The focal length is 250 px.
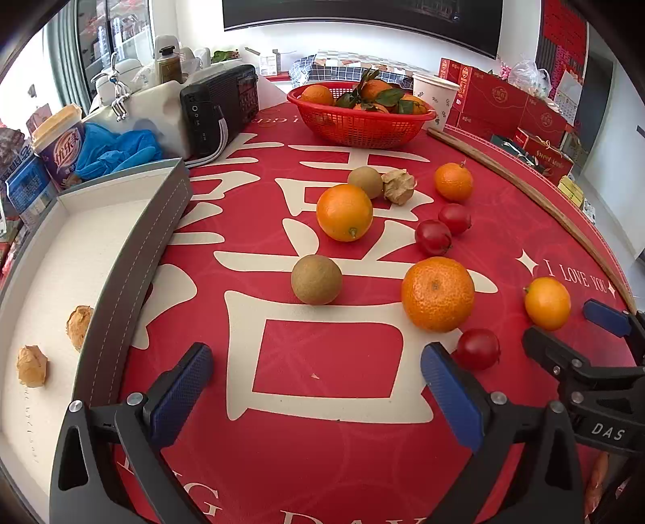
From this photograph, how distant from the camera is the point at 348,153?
9.13 inches

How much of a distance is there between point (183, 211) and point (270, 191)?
7.2cm

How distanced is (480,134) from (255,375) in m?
1.539

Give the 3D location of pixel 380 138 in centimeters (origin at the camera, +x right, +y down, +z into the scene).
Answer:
(6.5, -13.7, 21.5)

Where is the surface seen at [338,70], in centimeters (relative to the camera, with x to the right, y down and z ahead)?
(12.8, -116.1, 104.3)

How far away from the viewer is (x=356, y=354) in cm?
11.5

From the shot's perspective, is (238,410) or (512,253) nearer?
(238,410)

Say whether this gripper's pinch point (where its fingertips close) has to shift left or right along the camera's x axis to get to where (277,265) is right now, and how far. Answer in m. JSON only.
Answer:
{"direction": "left", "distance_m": 0.023}

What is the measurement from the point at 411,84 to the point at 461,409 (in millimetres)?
1604

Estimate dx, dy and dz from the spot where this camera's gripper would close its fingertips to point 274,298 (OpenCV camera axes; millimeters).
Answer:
(-23, -22, 3)

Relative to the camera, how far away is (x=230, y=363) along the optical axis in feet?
0.366

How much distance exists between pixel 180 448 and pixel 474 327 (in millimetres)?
170

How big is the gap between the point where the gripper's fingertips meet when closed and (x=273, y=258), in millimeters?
56

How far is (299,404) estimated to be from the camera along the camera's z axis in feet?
0.331

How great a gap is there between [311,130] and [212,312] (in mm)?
229

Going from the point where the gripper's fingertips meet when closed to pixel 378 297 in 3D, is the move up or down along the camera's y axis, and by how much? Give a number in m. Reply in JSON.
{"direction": "up", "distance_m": 0.022}

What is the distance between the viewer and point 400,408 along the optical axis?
9.8 cm

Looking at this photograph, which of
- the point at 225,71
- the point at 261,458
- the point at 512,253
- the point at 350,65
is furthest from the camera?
the point at 350,65

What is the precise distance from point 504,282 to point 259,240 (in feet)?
0.571

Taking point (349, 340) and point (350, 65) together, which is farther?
point (350, 65)

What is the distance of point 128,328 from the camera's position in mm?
108

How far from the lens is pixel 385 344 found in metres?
0.118

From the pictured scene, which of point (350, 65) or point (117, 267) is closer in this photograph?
point (117, 267)

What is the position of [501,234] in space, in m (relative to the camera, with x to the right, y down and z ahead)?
(0.159, -0.035, 0.167)

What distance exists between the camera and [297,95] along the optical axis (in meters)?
0.241

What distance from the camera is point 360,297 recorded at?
134mm

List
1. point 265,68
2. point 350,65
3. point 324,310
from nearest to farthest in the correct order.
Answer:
point 324,310
point 350,65
point 265,68
